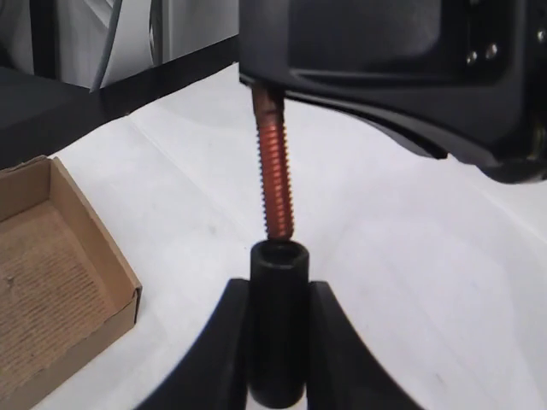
Is the black sleeve at pixel (277, 325) or the box at pixel (51, 282) the nearer one? Answer: Closer: the black sleeve
How long is the copper bolt at pixel (273, 171)? Answer: I'd say 3.8 cm.
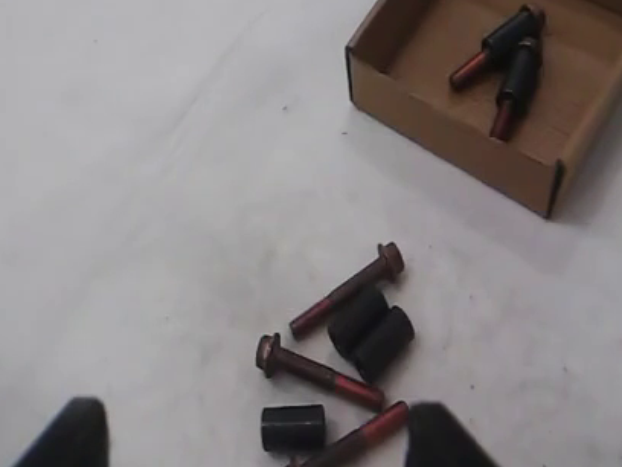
How long is the single sleeve at pixel (293, 428)? Answer: I'd say 3.1 cm.
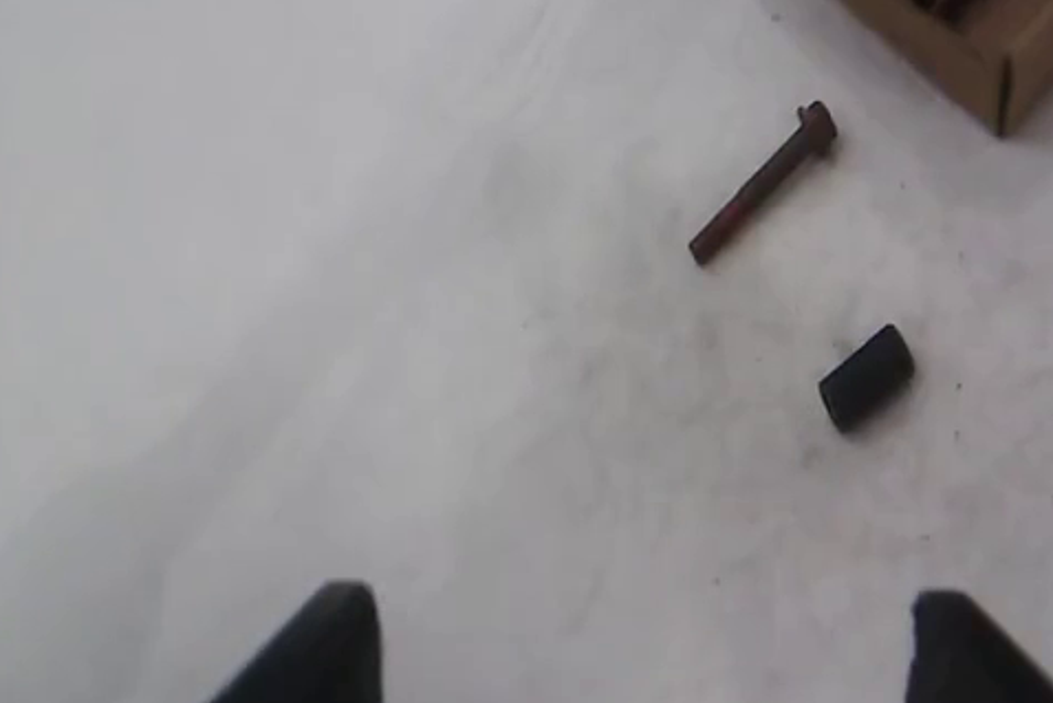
How long is the loose sleeve at pixel (864, 377)? Answer: I'd say 3.3 cm.
